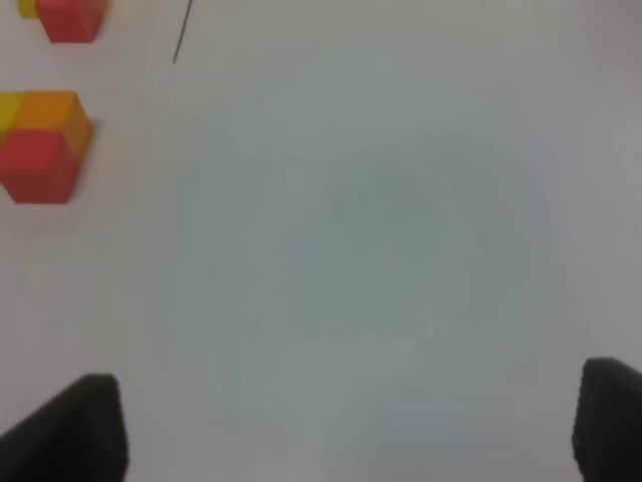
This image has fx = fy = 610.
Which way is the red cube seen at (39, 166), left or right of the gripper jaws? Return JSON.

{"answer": "left"}

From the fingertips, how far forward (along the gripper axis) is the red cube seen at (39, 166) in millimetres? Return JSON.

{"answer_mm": 334}

